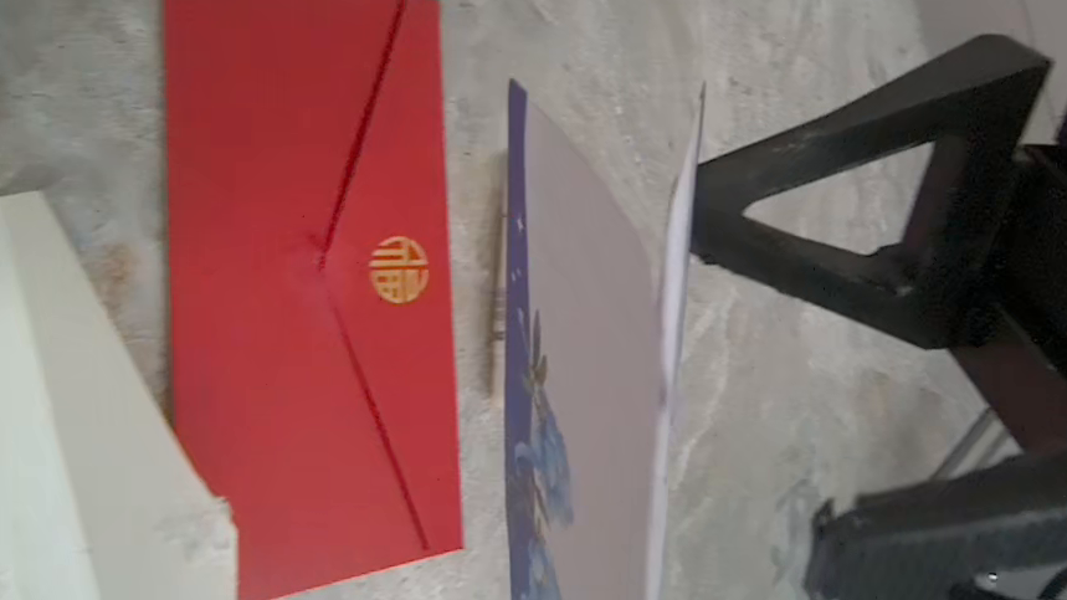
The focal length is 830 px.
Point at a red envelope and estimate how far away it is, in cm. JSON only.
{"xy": [313, 367], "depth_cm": 31.7}
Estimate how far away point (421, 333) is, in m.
0.346
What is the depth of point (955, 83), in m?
0.165
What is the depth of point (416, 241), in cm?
34.9
